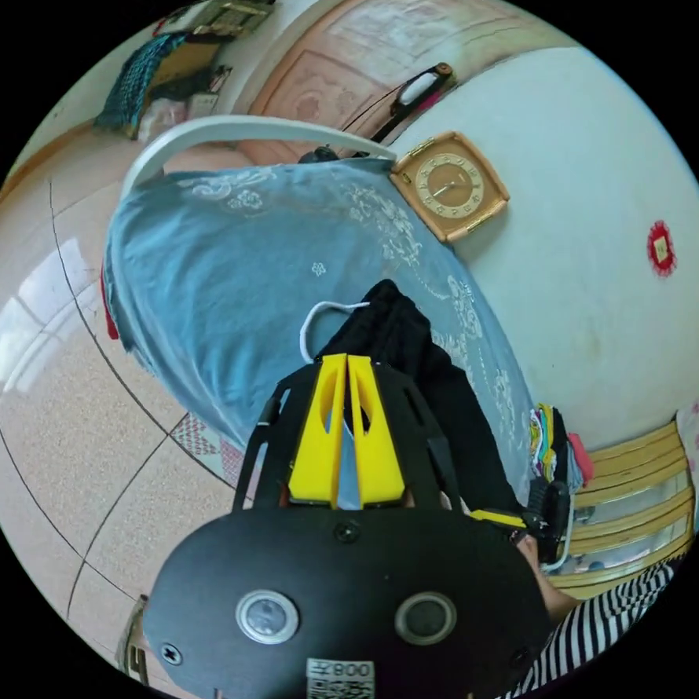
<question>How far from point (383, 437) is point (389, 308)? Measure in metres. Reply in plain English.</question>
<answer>About 0.288m, straight-line.</answer>
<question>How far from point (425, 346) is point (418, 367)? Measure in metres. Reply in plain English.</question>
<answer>About 0.045m, straight-line.</answer>
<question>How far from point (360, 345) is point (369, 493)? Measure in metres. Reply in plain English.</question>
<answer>About 0.231m, straight-line.</answer>
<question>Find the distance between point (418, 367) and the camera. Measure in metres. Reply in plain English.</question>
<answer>Its depth is about 0.322m.</answer>
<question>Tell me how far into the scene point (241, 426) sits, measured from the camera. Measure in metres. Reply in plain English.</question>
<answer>Maybe 0.253m.</answer>
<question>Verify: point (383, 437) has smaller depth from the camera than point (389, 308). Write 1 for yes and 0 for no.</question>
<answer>1</answer>
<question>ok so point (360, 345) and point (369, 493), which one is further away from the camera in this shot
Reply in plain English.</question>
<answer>Point (360, 345), it's more distant.</answer>
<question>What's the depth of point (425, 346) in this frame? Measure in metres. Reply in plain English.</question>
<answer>The camera is 0.348m from point (425, 346).</answer>
